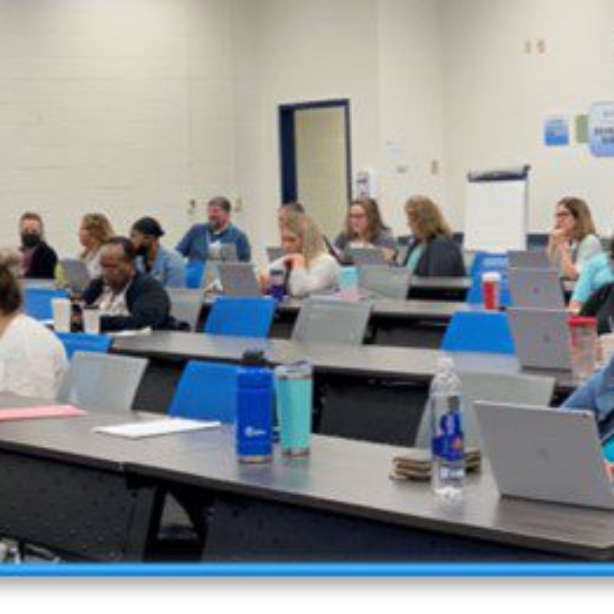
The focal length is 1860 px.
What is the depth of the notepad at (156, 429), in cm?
484.4
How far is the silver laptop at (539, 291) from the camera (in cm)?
870.3
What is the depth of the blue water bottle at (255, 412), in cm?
425.8
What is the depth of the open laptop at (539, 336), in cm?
616.0
